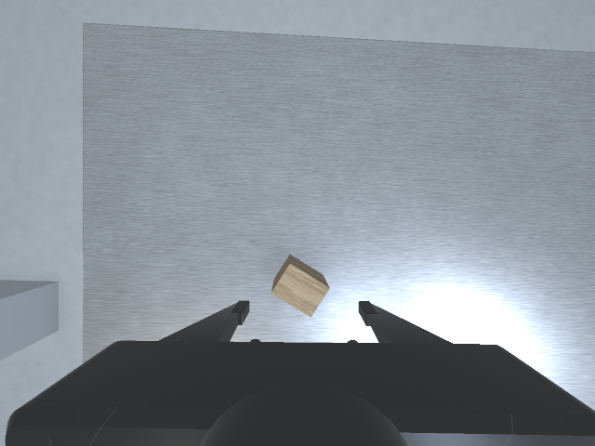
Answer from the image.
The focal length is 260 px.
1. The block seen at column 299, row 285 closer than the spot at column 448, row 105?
yes
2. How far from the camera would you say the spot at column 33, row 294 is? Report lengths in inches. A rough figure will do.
About 43 in.
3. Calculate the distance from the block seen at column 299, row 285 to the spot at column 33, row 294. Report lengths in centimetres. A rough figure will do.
Around 139 cm, point to point.
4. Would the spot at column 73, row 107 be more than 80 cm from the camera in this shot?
yes
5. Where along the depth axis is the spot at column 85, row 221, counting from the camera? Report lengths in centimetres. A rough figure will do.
I'd say 32 cm.
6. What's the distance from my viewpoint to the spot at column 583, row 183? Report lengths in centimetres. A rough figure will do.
34 cm, roughly.
